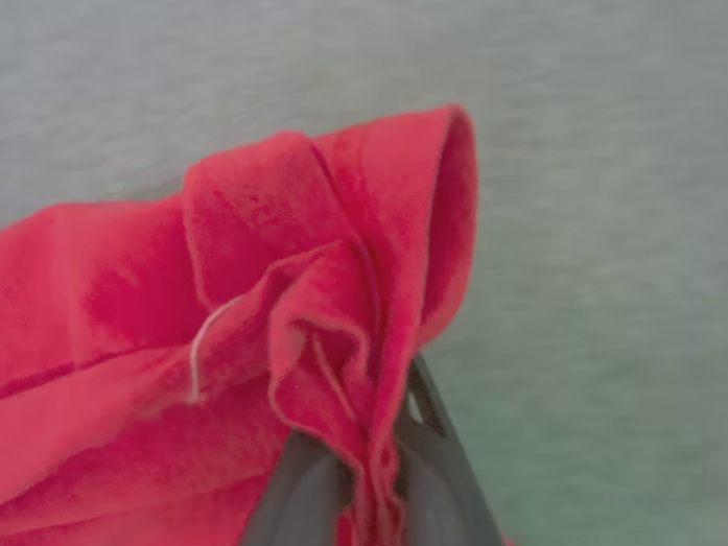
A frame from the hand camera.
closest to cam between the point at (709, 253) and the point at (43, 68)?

the point at (709, 253)

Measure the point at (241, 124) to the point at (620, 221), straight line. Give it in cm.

11.9cm

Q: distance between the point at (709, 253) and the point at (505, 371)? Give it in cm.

6.9cm

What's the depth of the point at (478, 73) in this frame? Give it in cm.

16.0cm

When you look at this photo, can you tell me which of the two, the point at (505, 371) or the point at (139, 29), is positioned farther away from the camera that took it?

the point at (139, 29)

